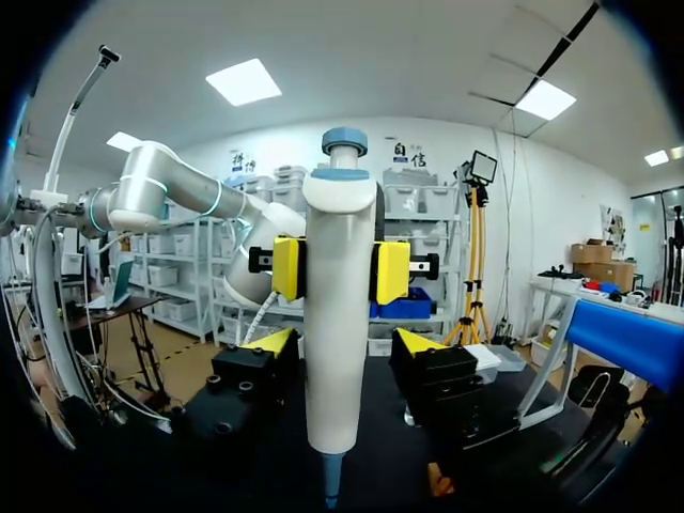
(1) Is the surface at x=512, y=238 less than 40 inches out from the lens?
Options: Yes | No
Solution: No
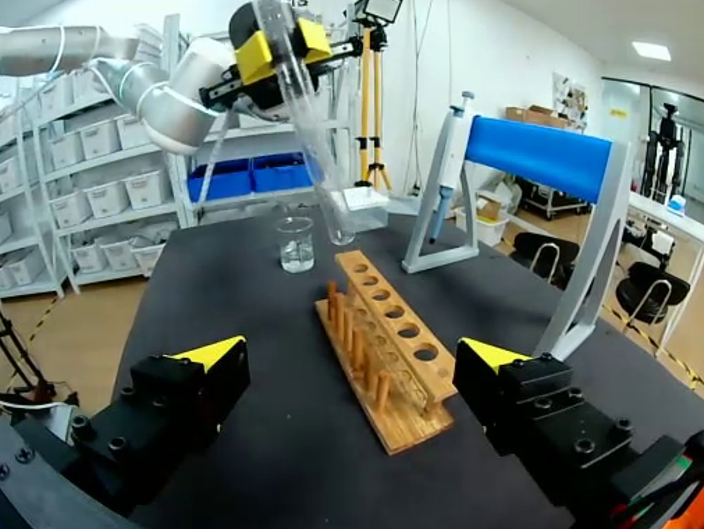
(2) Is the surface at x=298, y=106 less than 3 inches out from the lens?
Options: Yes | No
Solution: No
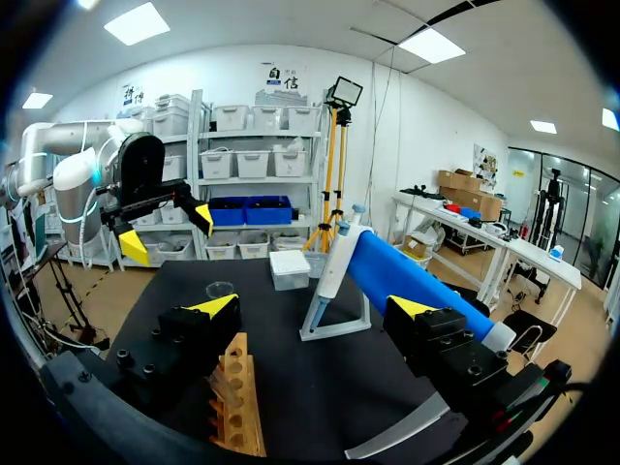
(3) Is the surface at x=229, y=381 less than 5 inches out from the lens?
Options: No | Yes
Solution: No
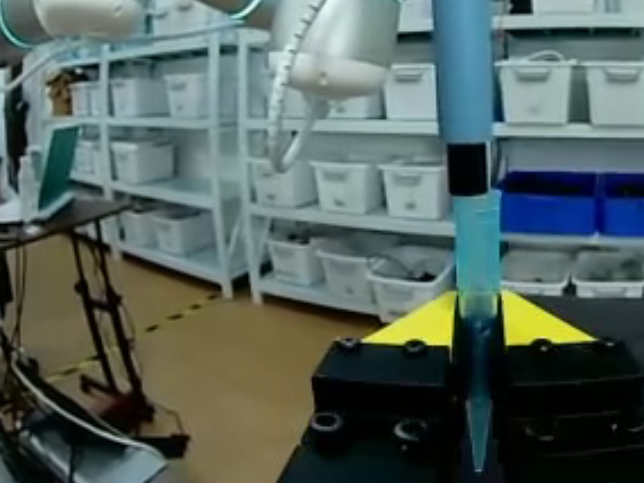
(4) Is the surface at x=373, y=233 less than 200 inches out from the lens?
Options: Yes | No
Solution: Yes
